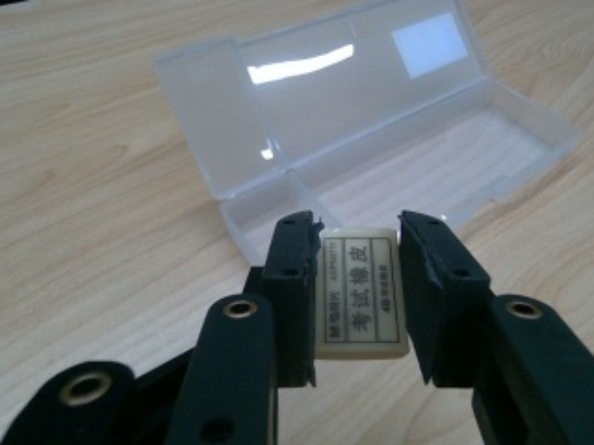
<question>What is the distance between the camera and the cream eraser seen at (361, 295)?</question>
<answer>3.8 inches</answer>
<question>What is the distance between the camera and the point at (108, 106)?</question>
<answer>11.0 inches</answer>
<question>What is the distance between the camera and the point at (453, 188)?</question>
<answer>9.2 inches</answer>
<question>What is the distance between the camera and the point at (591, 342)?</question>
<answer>6.9 inches</answer>
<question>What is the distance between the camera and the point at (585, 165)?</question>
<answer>9.7 inches</answer>
